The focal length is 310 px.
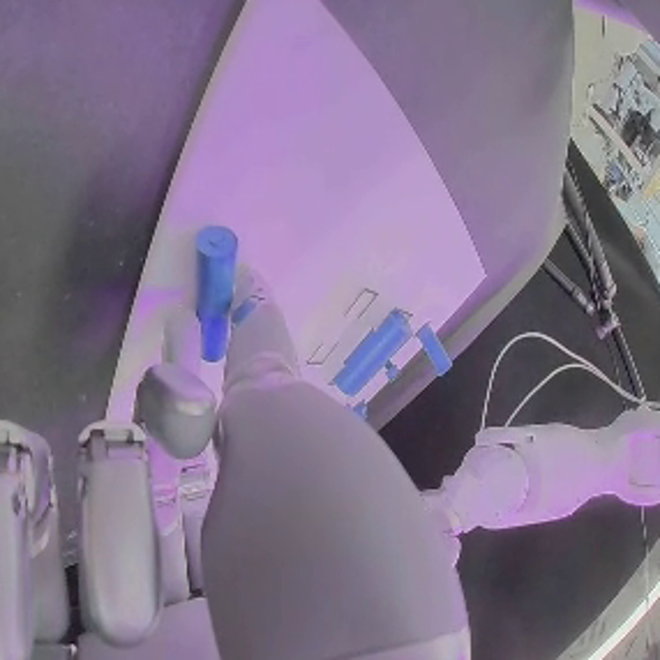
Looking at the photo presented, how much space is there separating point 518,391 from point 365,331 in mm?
665

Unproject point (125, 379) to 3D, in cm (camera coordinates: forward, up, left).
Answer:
(11.9, -1.5, 9.0)

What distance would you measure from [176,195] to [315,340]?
122 millimetres

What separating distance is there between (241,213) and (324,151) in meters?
0.037

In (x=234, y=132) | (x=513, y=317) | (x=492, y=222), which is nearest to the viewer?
(x=234, y=132)

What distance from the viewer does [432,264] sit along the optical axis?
0.253m

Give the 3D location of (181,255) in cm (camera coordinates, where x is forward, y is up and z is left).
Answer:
(10.2, 2.3, 5.1)

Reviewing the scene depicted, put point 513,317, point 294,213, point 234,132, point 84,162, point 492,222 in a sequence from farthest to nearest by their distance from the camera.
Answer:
point 513,317, point 492,222, point 294,213, point 234,132, point 84,162

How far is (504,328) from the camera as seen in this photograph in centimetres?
74.1

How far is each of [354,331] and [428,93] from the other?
12.5cm

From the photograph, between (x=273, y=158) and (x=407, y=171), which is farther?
(x=407, y=171)

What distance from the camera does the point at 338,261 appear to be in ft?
0.544

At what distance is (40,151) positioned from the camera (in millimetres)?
53

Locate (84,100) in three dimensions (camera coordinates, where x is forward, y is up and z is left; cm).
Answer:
(5.5, 5.0, 5.5)

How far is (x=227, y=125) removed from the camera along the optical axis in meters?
0.086

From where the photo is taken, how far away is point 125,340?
0.107 meters

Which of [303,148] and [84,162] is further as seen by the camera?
[303,148]

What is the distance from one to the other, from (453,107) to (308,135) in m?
0.093

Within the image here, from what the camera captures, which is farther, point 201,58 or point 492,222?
point 492,222

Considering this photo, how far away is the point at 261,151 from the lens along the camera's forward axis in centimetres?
9.9

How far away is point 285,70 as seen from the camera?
3.42 inches

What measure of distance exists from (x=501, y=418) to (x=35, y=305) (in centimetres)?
85.8

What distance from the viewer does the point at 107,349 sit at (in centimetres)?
10.7
